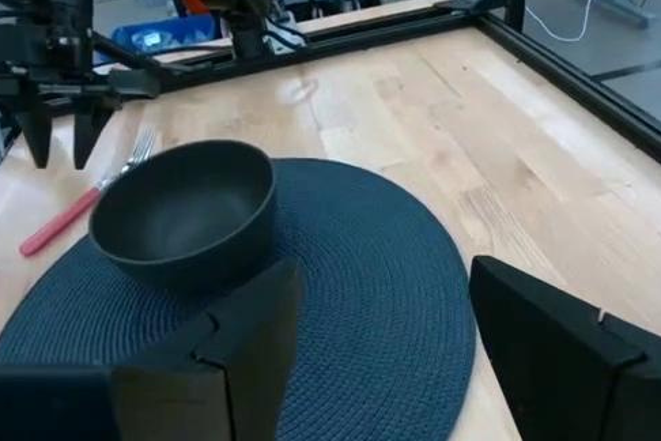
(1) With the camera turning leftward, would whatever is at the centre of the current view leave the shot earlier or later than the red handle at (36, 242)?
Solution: earlier
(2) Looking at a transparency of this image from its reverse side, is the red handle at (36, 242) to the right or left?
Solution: right
